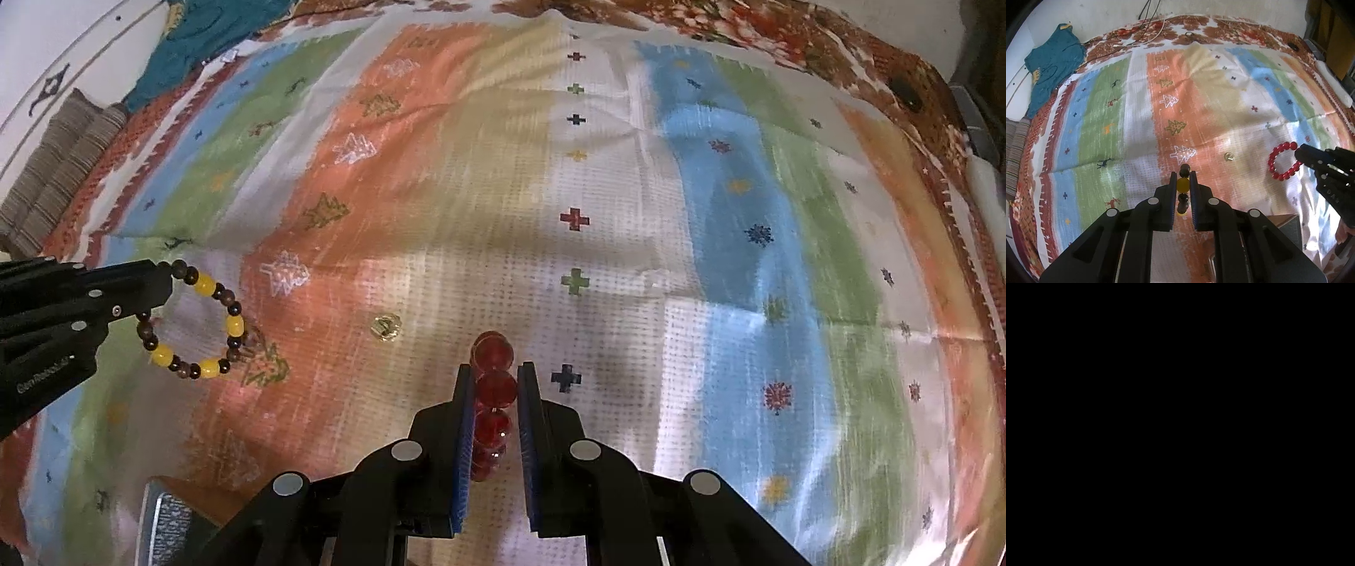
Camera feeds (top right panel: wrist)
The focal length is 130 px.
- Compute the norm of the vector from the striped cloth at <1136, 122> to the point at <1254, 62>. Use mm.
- 454 millimetres
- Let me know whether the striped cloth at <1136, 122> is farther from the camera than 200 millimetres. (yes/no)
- yes
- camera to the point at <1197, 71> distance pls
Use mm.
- 335 millimetres
